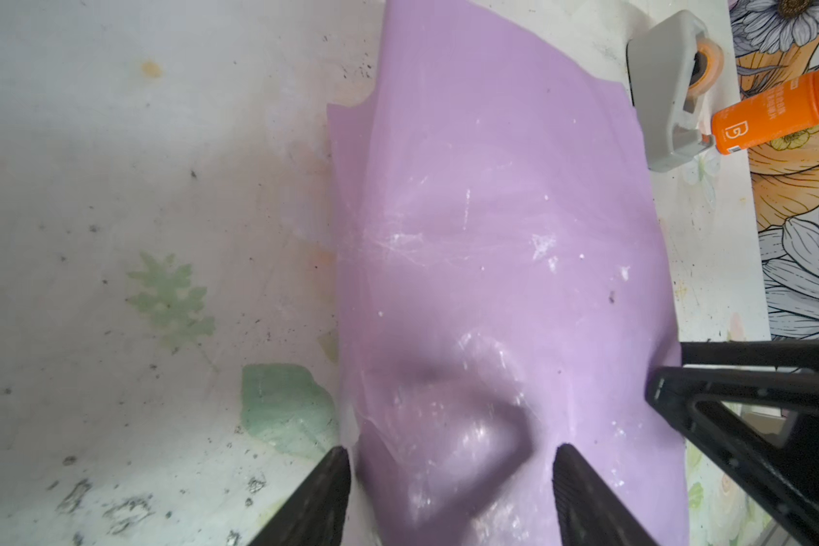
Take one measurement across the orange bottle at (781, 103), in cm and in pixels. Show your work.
True size ≈ 5.1 cm
Opposite edges: (775, 87), (792, 133)
Size in pixels = √((792 - 775)² + (133 - 87)²) = 49 px
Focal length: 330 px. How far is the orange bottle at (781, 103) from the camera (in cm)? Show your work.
Depth = focal length × true size / size in pixels = 330 × 5.1 / 49 = 34.3 cm
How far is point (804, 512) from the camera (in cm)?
10.4
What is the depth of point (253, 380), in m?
0.13
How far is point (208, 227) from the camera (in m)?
0.13
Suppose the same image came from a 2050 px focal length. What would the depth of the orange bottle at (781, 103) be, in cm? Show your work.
Depth = focal length × true size / size in pixels = 2050 × 5.1 / 49 = 213.4 cm
